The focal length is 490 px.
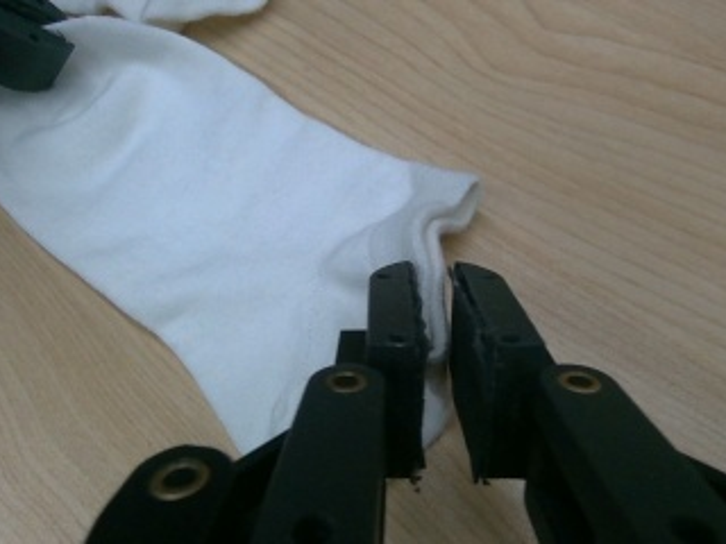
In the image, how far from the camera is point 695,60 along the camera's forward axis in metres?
0.15

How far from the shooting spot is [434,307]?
97 mm

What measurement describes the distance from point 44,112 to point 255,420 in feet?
0.45

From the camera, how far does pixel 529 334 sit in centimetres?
7.4

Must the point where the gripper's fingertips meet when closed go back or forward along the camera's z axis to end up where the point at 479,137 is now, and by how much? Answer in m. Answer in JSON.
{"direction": "forward", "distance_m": 0.035}

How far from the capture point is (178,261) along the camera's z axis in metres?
0.13

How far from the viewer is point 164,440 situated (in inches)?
4.85

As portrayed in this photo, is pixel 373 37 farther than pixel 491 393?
Yes

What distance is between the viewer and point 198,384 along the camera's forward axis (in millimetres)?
115

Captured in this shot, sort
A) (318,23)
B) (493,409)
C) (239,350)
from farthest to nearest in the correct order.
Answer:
(318,23) > (239,350) > (493,409)

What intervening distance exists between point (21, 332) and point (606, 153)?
0.17 m

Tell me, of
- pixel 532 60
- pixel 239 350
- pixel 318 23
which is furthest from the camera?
pixel 318 23

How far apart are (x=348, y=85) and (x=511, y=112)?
54mm

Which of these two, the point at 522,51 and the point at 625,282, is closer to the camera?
the point at 625,282

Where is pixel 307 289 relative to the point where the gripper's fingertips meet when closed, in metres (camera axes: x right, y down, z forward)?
(-0.028, -0.002, 0.006)

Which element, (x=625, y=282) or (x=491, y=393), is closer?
(x=491, y=393)

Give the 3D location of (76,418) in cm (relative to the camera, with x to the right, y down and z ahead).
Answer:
(-7.3, 3.7, 13.0)

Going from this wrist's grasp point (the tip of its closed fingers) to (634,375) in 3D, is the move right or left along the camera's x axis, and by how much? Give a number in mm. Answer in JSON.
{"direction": "right", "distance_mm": 49}

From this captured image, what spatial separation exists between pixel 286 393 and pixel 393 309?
3.3cm

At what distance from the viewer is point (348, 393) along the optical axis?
0.07m

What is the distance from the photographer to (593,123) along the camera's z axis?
0.14 m

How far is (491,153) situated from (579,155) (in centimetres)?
2.5

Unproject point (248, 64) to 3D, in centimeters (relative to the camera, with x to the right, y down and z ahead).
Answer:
(-4.0, -7.2, 17.4)

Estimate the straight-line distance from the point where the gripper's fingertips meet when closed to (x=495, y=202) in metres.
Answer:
0.04

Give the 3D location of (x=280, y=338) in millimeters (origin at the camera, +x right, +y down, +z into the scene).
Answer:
(-18, 15, 111)

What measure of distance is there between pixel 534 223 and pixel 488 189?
0.02 m

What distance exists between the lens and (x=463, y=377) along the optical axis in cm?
8.4
